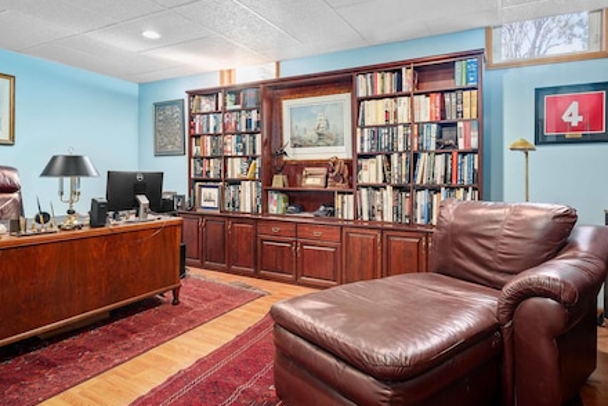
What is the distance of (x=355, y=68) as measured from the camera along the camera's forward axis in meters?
3.64

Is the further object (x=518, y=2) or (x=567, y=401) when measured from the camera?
(x=518, y=2)

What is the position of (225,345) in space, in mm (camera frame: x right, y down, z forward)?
(-504, 915, 2520)

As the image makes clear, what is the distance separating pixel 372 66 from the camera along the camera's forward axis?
3546 millimetres

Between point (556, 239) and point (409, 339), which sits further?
point (556, 239)

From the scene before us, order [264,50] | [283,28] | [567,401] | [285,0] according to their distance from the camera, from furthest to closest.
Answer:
[264,50] → [283,28] → [285,0] → [567,401]

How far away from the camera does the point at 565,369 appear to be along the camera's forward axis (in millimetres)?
1642

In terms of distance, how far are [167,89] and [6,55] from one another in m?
1.82

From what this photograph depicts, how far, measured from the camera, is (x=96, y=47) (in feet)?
12.6

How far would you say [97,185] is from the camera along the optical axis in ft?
16.4

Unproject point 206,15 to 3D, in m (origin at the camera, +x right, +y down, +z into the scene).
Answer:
(-0.81, -1.57, 3.05)

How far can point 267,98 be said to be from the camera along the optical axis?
4.21 metres

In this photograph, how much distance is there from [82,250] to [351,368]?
2.04 metres

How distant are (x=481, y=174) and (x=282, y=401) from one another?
244cm

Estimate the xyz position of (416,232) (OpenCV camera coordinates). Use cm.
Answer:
(96, 24, 323)

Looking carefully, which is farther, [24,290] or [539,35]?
[539,35]

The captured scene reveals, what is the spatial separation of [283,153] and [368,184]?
1.12 metres

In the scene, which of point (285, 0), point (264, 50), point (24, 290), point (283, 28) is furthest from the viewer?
point (264, 50)

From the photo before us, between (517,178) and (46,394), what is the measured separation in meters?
3.64

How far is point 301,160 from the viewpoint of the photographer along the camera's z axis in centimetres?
423

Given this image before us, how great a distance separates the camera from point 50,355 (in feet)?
7.76

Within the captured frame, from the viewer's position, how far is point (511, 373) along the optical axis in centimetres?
168

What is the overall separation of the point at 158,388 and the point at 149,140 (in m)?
4.18
